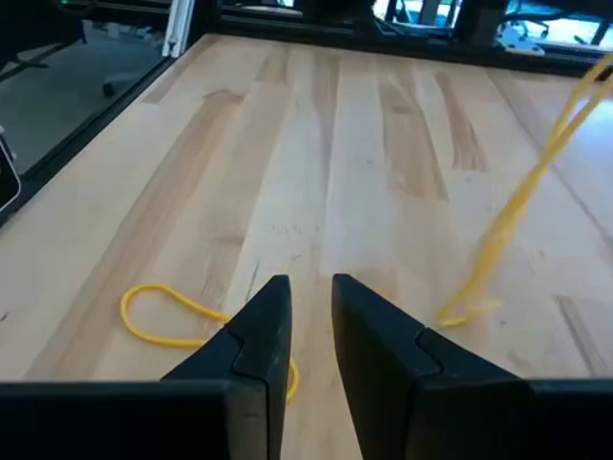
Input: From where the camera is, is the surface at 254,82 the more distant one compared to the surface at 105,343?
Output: yes
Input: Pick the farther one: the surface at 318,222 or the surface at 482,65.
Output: surface at 482,65
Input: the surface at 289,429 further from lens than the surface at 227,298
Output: no
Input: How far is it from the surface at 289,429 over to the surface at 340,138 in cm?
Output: 25.2
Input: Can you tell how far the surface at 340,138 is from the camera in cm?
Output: 36.1
